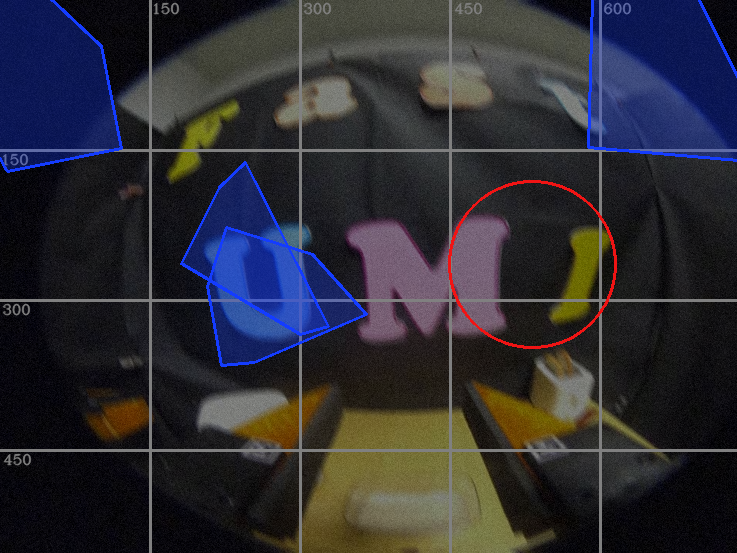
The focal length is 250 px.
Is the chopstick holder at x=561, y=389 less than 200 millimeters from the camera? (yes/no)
no
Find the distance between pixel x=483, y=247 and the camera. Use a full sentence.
Measured from the camera, pixel x=483, y=247 is 490 millimeters away.
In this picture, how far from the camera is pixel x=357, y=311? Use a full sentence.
Measured from the camera, pixel x=357, y=311 is 562 millimeters away.
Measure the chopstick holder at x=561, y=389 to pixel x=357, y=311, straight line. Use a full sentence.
The direct distance between the chopstick holder at x=561, y=389 and pixel x=357, y=311 works out to 556 millimeters.
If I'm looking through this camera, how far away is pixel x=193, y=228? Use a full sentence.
From where the picture was taken, pixel x=193, y=228 is about 535 millimeters away.
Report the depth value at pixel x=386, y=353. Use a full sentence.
Along the camera's viewing axis, pixel x=386, y=353 is 583 millimeters out.
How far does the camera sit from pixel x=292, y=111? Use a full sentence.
Relative to the camera, pixel x=292, y=111 sits at a depth of 506 millimeters.
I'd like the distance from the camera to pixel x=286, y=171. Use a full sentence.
Pixel x=286, y=171 has a depth from the camera of 529 millimeters.
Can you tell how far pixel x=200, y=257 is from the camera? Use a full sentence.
Pixel x=200, y=257 sits 561 millimeters from the camera.
